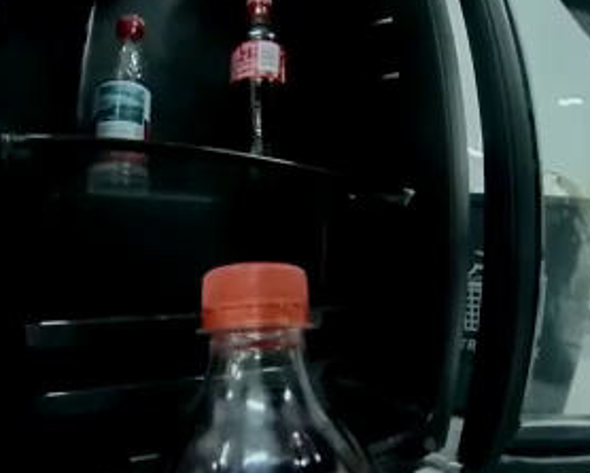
Tell me how far it is between the spot at pixel [516, 79] and the spot at pixel [249, 363]. (Unit: centimeters) Round it.
around 29 cm
Tell me how far it is between the spot at pixel [525, 153] and the spot at pixel [501, 79]. (Unit: centimeters) Round it.
around 6 cm
Tell me how far it is between the spot at pixel [535, 293] and the spot at pixel [440, 414]. (Unit: centimeters) Round it.
around 13 cm
How far into the scene is the spot at pixel [440, 414], counting from the camera? (Unit: centimeters) Round it.
around 25 cm
Check: the spot at pixel [249, 363] nearer than 5 cm to camera? Answer yes or no.
no
Is the spot at pixel [516, 79] more distant from the camera than 54 cm? Answer yes or no.
no
The spot at pixel [535, 293] — depth? (Unit: centimeters) Round it.
around 21 cm
From the camera, how far is the spot at pixel [525, 153]? (Unit: centimeters) Round it.
around 22 cm
